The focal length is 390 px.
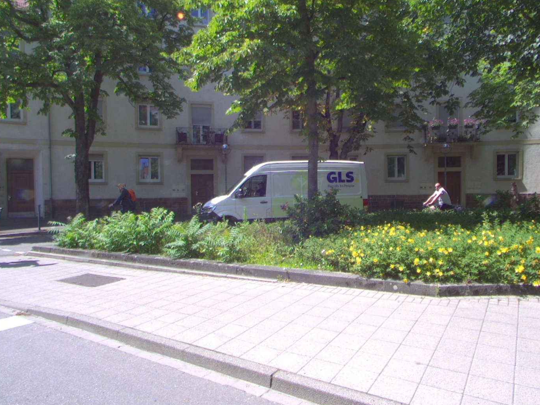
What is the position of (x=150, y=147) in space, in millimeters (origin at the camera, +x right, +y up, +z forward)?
(-6934, 3101, 22623)

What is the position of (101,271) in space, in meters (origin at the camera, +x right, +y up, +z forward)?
(-3.30, -1.31, 7.66)

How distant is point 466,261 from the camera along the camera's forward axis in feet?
16.3

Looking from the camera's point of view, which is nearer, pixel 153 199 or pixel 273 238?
pixel 273 238

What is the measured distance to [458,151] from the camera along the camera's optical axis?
2326cm

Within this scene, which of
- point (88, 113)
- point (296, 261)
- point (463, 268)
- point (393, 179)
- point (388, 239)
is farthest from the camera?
point (393, 179)

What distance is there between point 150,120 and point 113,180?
3.98 meters

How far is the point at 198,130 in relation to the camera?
22525mm

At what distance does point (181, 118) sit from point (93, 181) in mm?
6034

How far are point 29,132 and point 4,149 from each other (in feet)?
4.61

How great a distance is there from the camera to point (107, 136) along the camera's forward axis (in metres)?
21.8

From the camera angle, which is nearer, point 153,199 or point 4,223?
point 4,223

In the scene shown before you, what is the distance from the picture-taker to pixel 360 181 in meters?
13.3

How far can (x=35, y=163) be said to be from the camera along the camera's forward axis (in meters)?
21.0

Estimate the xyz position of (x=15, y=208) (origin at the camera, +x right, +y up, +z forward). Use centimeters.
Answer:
(-1351, -33, 2078)

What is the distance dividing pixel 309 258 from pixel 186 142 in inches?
712

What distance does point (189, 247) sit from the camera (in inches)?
301

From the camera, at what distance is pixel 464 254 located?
513cm

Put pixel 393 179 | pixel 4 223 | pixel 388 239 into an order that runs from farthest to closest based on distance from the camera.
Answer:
1. pixel 393 179
2. pixel 4 223
3. pixel 388 239

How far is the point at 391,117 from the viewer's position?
30.4 ft

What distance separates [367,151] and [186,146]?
11.1 m

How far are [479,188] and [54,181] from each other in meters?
24.3

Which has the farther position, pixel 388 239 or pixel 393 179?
pixel 393 179
